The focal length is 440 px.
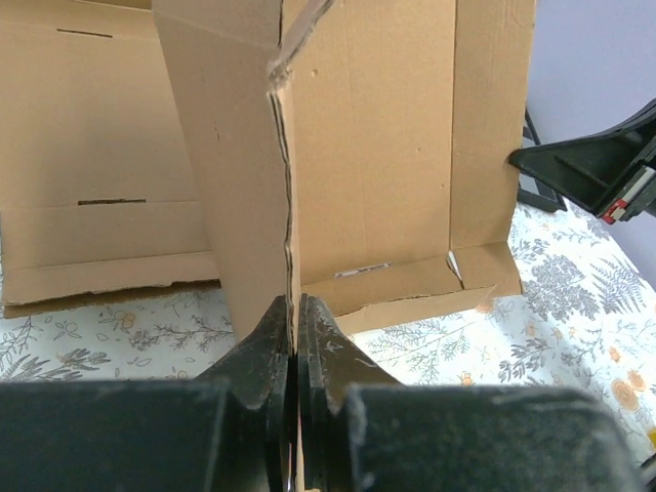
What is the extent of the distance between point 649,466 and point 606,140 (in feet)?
1.272

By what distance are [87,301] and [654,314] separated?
0.765 metres

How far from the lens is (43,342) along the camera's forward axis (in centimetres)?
32.0

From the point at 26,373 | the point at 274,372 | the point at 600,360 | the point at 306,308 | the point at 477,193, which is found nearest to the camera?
the point at 274,372

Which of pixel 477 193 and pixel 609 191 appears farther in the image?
pixel 477 193

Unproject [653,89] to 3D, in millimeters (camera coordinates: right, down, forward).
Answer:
(504, -242, 702)

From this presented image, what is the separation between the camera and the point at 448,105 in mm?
360

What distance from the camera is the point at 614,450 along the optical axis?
0.031 meters

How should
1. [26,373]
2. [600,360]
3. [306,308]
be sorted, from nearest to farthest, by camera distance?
[306,308]
[26,373]
[600,360]

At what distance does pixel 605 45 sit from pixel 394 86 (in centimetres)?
61.5

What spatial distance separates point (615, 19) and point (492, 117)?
546 millimetres

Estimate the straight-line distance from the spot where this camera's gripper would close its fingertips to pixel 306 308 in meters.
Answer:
0.023

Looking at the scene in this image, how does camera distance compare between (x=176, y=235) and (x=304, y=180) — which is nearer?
(x=304, y=180)

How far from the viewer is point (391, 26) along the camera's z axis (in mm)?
313

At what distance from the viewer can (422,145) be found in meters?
0.371

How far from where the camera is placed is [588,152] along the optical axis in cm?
36.5

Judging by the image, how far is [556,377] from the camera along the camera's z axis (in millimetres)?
525

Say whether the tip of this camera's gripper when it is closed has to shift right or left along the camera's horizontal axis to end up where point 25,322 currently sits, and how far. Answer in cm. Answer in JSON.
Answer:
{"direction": "left", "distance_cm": 22.2}

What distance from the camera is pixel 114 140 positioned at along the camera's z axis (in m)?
0.443

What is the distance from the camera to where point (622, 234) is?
0.757 m

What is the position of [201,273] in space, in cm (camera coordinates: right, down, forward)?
(-11.3, 2.4, 38.9)

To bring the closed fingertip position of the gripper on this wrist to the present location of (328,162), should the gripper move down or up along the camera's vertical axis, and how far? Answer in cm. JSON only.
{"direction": "up", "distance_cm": 8.6}

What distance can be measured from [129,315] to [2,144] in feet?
0.677

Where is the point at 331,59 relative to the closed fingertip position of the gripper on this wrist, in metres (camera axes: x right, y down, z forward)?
(0.011, -0.149, 0.158)

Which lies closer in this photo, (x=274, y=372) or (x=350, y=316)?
(x=274, y=372)

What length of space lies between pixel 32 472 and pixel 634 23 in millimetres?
918

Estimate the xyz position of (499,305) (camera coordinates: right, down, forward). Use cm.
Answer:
(21.0, 7.4, 54.8)
